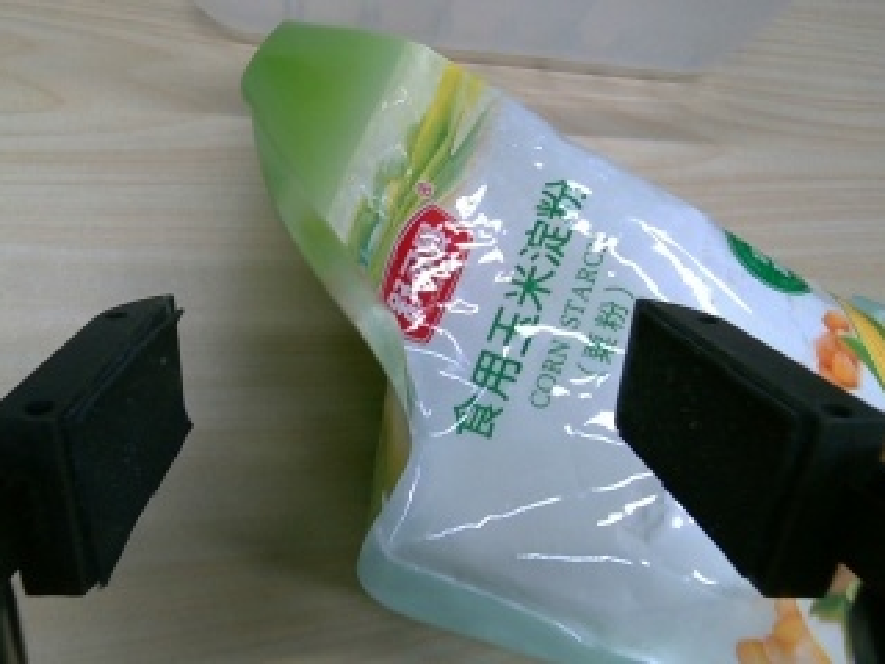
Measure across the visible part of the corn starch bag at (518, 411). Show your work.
Physical size ≈ 12.3 cm
Opposite edges: (405, 612), (648, 184)
Size in the image = √((648 − 405)² + (612 − 184)²) = 492 px
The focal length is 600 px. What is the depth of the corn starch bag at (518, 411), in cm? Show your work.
Distance from the camera = focal length × physical size ÷ size in the image = 600 × 12.3 ÷ 492 = 15.0 cm
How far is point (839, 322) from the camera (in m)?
0.14
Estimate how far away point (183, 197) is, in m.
0.17
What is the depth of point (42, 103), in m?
0.17
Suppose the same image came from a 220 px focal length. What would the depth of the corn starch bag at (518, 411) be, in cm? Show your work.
Distance from the camera = focal length × physical size ÷ size in the image = 220 × 12.3 ÷ 492 = 5.5 cm
